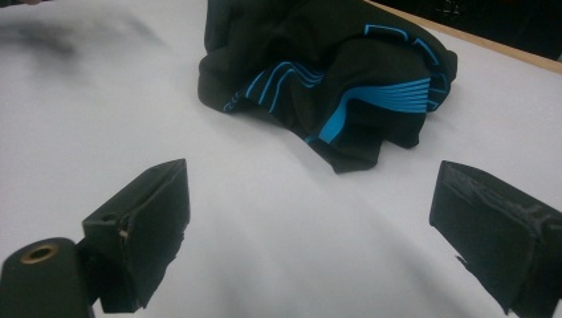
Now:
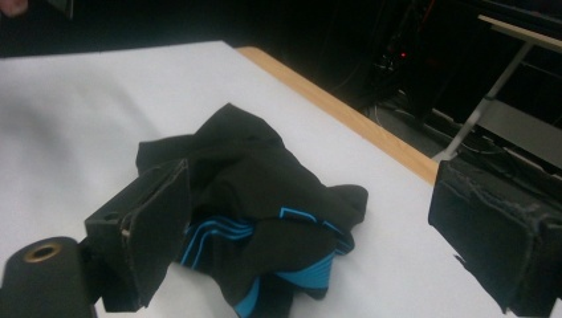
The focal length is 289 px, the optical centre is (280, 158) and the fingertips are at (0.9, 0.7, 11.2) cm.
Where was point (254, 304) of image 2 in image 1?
[341, 128]
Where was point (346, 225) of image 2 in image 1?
[441, 54]
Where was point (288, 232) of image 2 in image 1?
[374, 47]
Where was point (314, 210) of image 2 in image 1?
[405, 27]
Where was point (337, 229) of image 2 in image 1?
[431, 54]
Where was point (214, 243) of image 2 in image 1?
[291, 84]
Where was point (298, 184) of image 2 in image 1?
[383, 9]
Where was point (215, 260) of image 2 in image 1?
[295, 102]
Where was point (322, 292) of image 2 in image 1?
[415, 135]
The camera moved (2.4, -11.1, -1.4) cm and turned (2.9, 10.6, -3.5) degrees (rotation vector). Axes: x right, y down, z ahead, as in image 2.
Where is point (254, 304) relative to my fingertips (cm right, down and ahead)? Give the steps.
Match in image 1: (341, 128)
Lens distortion: small
Without the rotation = (341, 128) rotated by (-2.9, -10.6, 3.5) degrees = (288, 145)
Disparity in y = 145 − 304 = -159 px
Pixels from centre = 145 − 158 = -13 px
Depth = (focal length × move down − pixels from centre × move ahead) ÷ disparity = (289 × (-11.1) − (-13) × (-1.4)) ÷ (-159) = (-3207.9 − 18.2) ÷ (-159) = -3226.1 ÷ (-159) = 20.3 cm
Right of the camera ≈ -1.9 cm
Down from the camera ≈ 10.4 cm
From the fingertips = (right, down, depth) − fingertips = (-1.9, 10.4, 20.3) − (0.9, 0.7, 11.2) = (-2.8, 9.7, 9.1) cm
Would the fingertips close on that exact spot? no
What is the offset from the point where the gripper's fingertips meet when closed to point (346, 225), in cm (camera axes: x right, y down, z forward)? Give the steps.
Match in image 1: (441, 54)
Lens distortion: small
Without the rotation = (441, 54) rotated by (-2.9, -10.6, 3.5) degrees = (380, 85)
Disparity in y = 85 − 225 = -140 px
Pixels from centre = 85 − 158 = -73 px
Depth = (focal length × move down − pixels from centre × move ahead) ÷ disparity = (289 × (-11.1) − (-73) × (-1.4)) ÷ (-140) = (-3207.9 − 102.2) ÷ (-140) = -3310.1 ÷ (-140) = 23.6 cm
Right of the camera = (x − centre x) × depth ÷ focal length = (346 − 280) × 23.6 ÷ 289 = 5.4 cm
Down from the camera = (y − centre y) × depth ÷ focal length = (225 − 158) × 23.6 ÷ 289 = 5.5 cm
From the fingertips = (right, down, depth) − fingertips = (5.4, 5.5, 23.6) − (0.9, 0.7, 11.2) = (4.5, 4.8, 12.4) cm
Would the fingertips close on that exact spot? no
